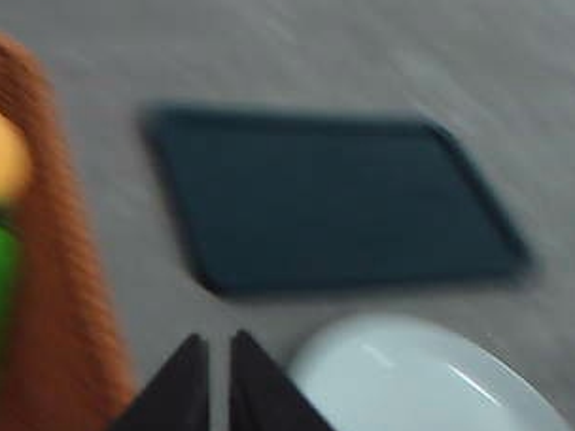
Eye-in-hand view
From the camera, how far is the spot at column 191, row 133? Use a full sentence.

The spot at column 191, row 133 has a depth from the camera of 58.1 centimeters.

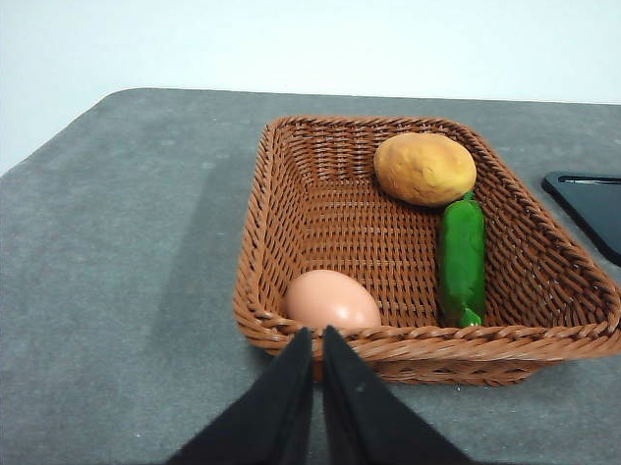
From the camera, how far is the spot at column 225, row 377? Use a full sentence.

The spot at column 225, row 377 has a depth from the camera of 25.3 centimeters.

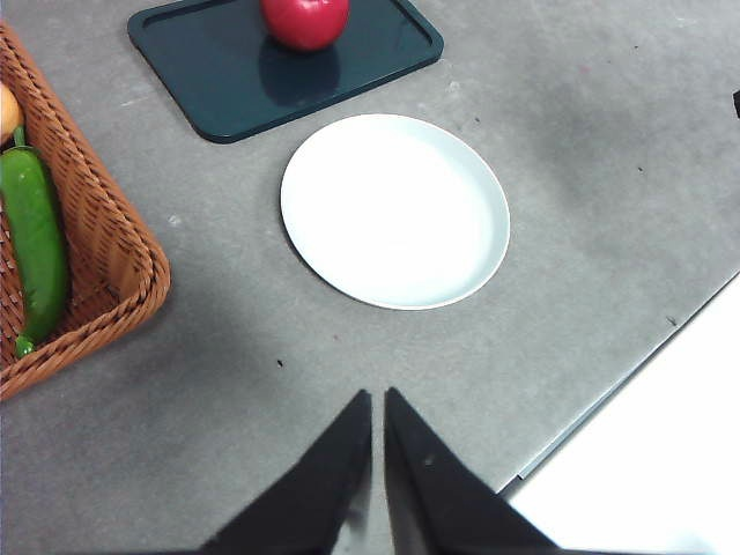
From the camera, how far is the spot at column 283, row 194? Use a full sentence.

The spot at column 283, row 194 has a depth from the camera of 40.8 centimeters.

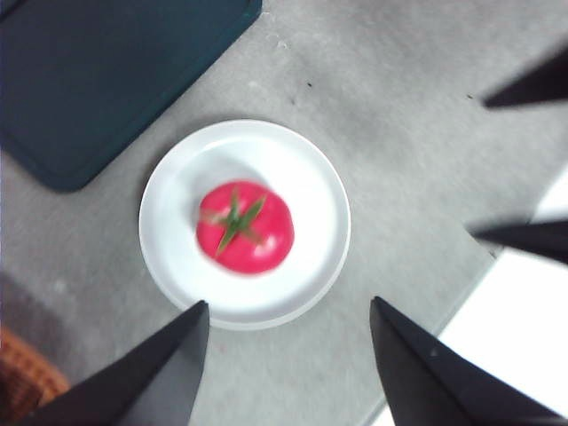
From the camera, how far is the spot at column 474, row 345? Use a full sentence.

The spot at column 474, row 345 has a depth from the camera of 39.8 centimeters.

